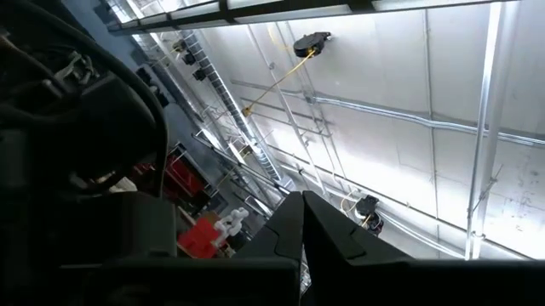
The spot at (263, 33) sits 3108mm from the camera.
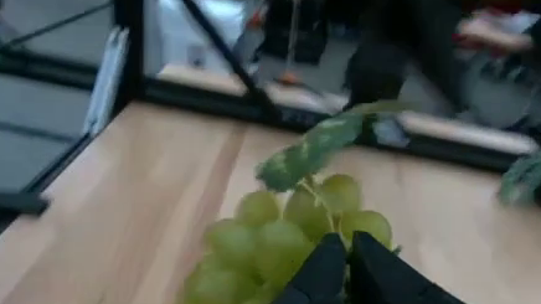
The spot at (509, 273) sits 431mm from the camera.
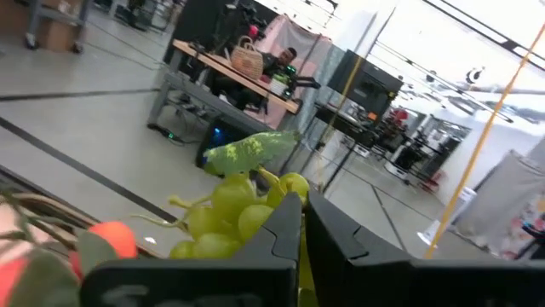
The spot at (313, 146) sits 3072mm from the camera.
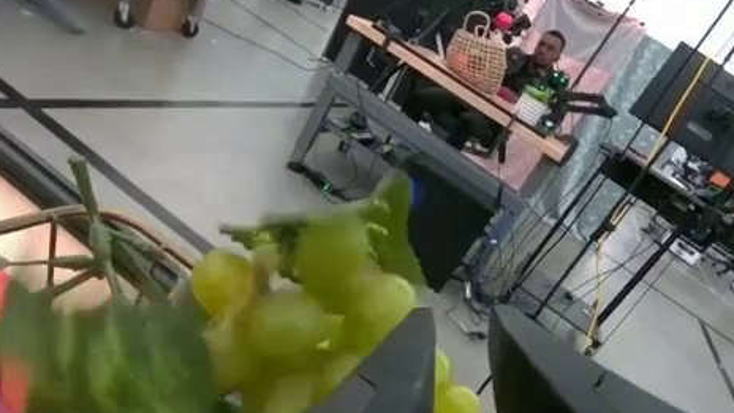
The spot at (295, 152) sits 2827mm from the camera.
